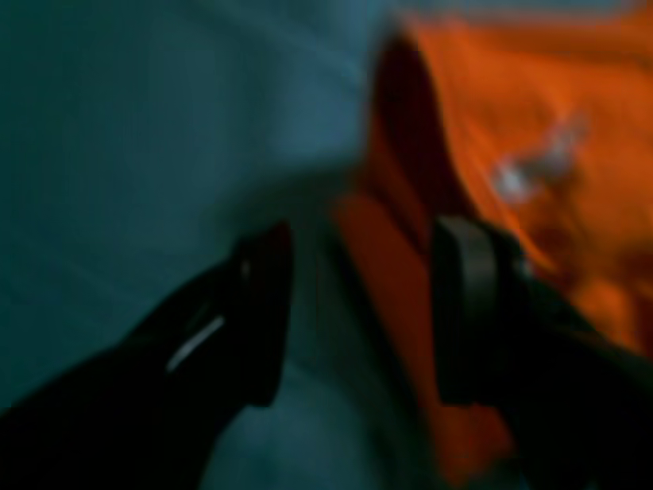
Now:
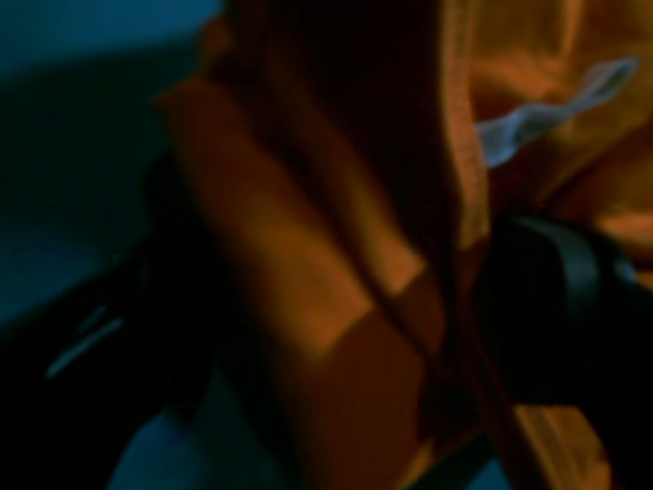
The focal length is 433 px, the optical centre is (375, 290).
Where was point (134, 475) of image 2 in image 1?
[327, 437]
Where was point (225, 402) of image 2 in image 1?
[376, 398]
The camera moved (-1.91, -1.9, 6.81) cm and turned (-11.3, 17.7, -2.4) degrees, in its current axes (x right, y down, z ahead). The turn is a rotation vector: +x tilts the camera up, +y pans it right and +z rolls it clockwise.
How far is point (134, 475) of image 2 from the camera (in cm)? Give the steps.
Match in image 1: (327, 437)
Lens distortion: small
Without the rotation = (327, 437) rotated by (11.3, -17.7, 2.4) degrees = (183, 349)
Parallax in y = 349 - 475 = -126 px
Pixels from centre = 349 - 290 = 59 px
Depth = (focal length * move down - pixels from centre * move ahead) / parallax = (433 * (-1.9) - 59 * 6.81) / (-126) = (-822.7 - 401.79) / (-126) = -1224.49 / (-126) = 9.7 cm
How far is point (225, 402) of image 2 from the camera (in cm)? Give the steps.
Match in image 1: (376, 398)
Lens distortion: small
Without the rotation = (376, 398) rotated by (11.3, -17.7, 2.4) degrees = (237, 310)
Parallax in y = 310 - 402 = -92 px
Pixels from centre = 310 - 290 = 20 px
Depth = (focal length * move down - pixels from centre * move ahead) / parallax = (433 * (-1.9) - 20 * 6.81) / (-92) = (-822.7 - 136.2) / (-92) = -958.9 / (-92) = 10.4 cm
